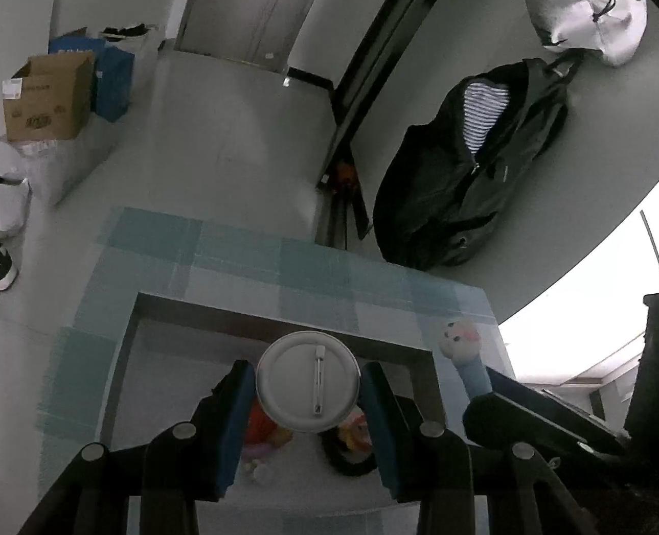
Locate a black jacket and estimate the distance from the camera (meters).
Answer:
[469,165], 0.446 meters

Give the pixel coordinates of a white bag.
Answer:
(583, 1)

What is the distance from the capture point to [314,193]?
1140mm

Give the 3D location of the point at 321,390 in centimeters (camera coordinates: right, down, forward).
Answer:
(-0.3, 4.7, 11.3)

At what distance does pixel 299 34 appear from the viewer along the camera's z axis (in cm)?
180.2

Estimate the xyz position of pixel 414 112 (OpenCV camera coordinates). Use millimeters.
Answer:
(267, -478, 863)

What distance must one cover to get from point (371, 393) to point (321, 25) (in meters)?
2.427

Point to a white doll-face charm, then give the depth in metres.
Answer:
(457,336), 0.115 metres

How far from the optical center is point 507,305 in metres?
0.473

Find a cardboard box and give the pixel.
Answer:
(50, 98)

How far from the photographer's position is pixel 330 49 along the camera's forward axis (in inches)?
75.12

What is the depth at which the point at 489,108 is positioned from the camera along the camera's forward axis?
0.387 meters

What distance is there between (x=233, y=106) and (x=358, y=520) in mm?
1629

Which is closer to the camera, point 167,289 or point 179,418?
point 179,418

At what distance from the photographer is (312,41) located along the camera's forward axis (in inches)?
72.79

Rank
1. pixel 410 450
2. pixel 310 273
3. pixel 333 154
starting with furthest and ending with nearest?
pixel 333 154
pixel 310 273
pixel 410 450

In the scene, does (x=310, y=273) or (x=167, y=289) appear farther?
(x=310, y=273)

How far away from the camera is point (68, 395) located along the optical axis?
125 mm

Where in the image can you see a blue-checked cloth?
[230,252]

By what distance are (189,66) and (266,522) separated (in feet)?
7.195

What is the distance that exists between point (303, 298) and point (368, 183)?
89.7cm

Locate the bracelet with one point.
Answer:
(475,380)

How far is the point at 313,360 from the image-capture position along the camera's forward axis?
121 mm
